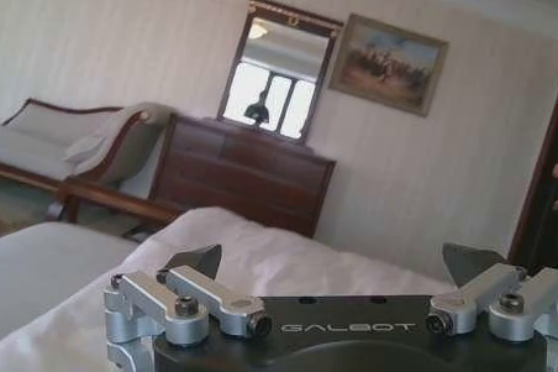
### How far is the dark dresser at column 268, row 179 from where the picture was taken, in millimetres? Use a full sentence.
From where the picture was taken, the dark dresser at column 268, row 179 is about 3268 millimetres away.

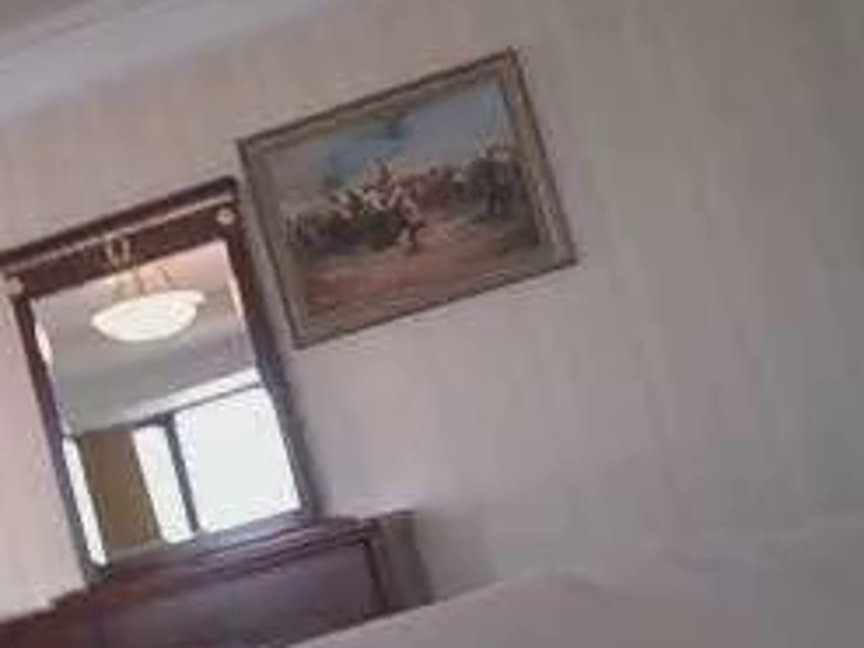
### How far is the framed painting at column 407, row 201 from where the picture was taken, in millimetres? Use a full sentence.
From where the picture was taken, the framed painting at column 407, row 201 is about 3719 millimetres away.

